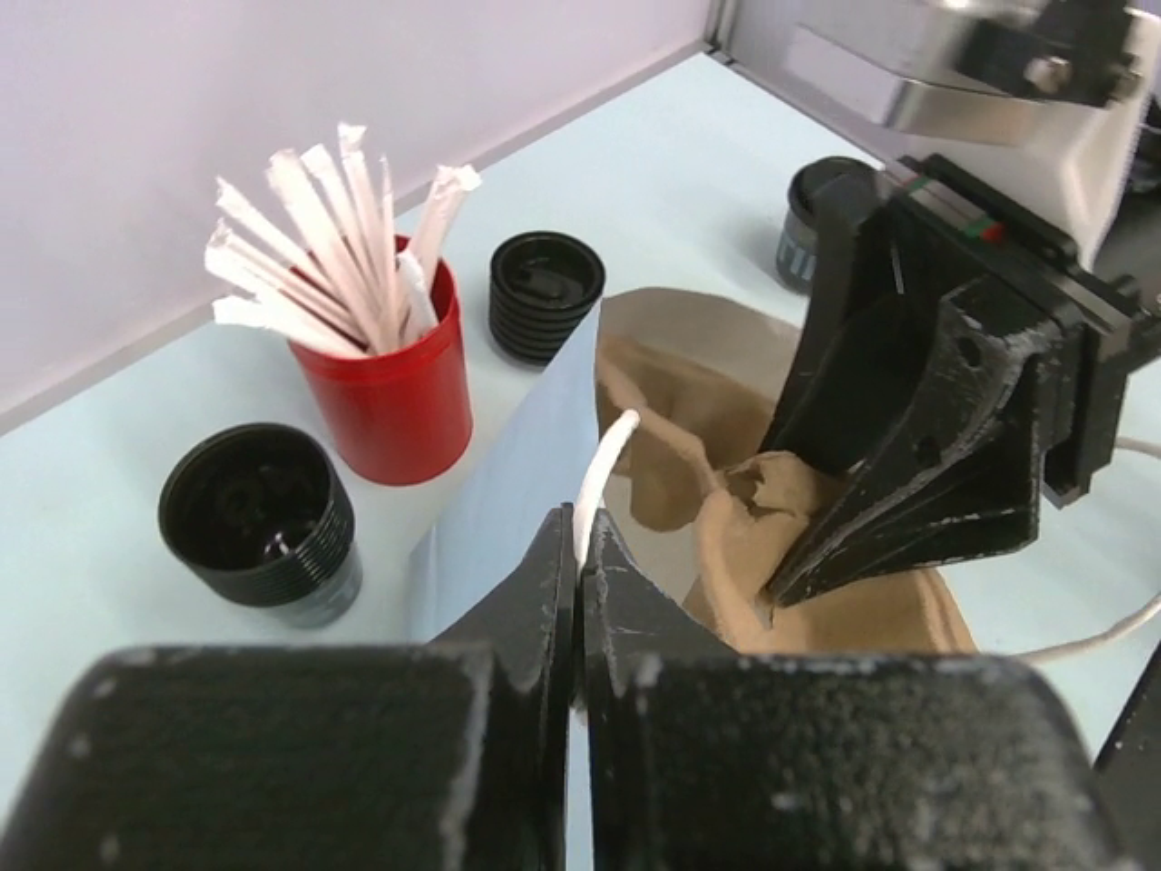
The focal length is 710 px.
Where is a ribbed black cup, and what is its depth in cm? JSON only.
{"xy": [546, 273], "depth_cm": 57.2}
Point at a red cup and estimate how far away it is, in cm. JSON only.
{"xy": [396, 409], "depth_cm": 44.6}
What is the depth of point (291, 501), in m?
0.43
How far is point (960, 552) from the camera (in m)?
0.22
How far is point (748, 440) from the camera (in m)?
0.29
